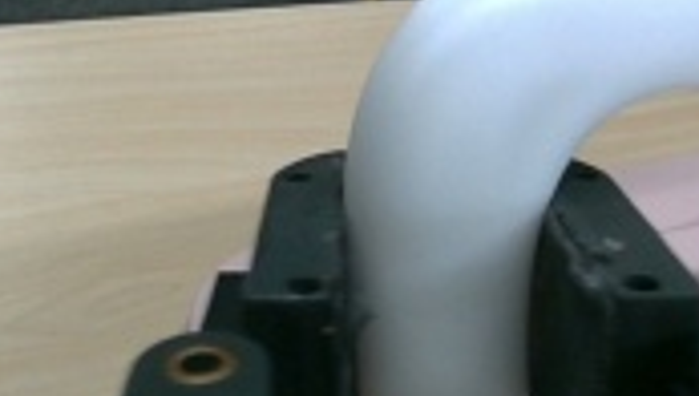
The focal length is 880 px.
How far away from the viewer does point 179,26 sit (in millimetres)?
447

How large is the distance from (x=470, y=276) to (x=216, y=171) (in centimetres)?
29.8

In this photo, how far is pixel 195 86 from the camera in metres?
0.416

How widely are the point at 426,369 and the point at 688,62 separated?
0.045 m

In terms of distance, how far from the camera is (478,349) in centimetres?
9.5

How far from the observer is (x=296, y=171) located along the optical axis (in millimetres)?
108

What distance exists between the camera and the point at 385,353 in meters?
0.095

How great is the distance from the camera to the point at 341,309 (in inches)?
3.19

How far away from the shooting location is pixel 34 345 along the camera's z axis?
0.301 meters

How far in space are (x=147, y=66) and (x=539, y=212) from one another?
0.350m

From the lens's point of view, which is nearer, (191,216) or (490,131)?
(490,131)

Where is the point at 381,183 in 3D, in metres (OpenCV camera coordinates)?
(0.003, -0.002, 0.091)

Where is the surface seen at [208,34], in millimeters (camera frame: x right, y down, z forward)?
(-72, -84, 448)

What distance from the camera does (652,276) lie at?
3.07 inches

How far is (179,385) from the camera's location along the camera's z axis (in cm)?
6.9

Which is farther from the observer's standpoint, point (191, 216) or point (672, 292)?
point (191, 216)

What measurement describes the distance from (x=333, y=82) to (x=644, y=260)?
0.375 metres

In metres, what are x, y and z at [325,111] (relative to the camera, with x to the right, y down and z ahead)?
(-0.012, -0.043, 0.430)

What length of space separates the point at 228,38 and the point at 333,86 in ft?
0.198
